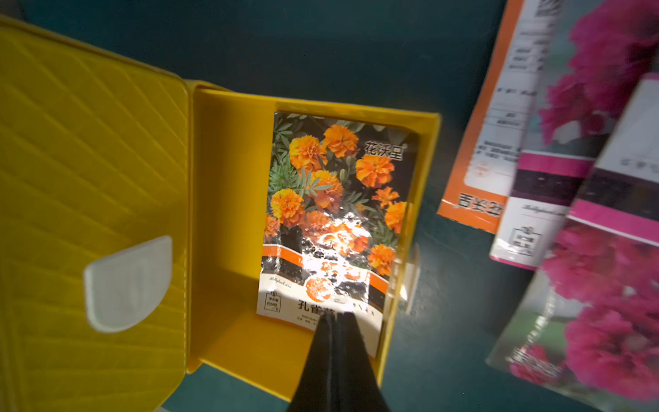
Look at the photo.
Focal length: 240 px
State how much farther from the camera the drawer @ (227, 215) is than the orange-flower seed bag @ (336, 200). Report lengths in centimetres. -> 4.1
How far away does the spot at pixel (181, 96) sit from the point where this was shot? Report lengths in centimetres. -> 11.9
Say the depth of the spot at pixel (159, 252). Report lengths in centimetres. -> 11.7
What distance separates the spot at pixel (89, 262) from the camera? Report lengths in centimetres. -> 9.6
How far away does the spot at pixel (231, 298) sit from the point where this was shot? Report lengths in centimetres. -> 23.9
